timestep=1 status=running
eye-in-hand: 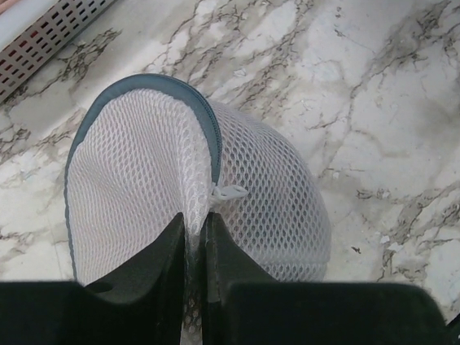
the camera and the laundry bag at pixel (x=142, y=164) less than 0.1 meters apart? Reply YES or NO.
NO

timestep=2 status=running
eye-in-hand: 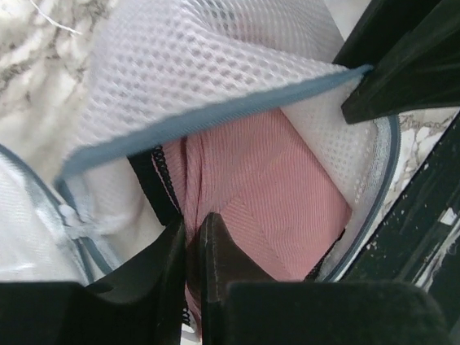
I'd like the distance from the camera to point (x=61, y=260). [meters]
0.236 meters

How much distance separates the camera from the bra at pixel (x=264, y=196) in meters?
0.157 meters

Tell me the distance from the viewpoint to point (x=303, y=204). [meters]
0.171 meters

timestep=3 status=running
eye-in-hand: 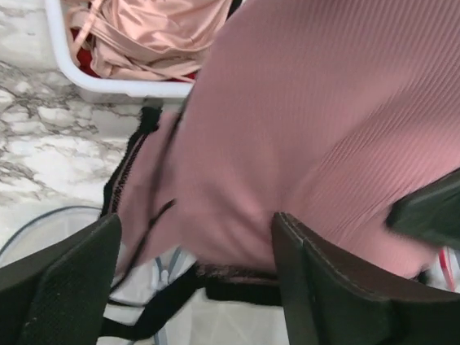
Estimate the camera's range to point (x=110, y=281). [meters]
0.128 meters

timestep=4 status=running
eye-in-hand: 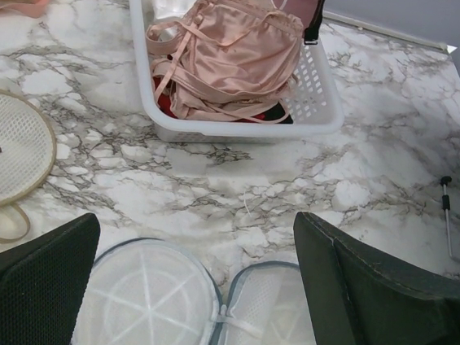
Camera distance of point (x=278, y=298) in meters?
0.401 meters

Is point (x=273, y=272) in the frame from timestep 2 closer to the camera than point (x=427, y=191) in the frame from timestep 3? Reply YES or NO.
NO

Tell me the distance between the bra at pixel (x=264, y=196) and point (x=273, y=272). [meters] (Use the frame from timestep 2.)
0.040 meters

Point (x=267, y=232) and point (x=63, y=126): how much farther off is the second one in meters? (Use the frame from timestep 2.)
0.085 meters

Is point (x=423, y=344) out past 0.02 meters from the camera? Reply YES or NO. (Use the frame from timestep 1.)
YES

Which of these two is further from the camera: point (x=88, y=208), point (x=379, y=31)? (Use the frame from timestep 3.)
Point (x=88, y=208)

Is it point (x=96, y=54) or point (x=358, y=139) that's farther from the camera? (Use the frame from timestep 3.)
Point (x=96, y=54)

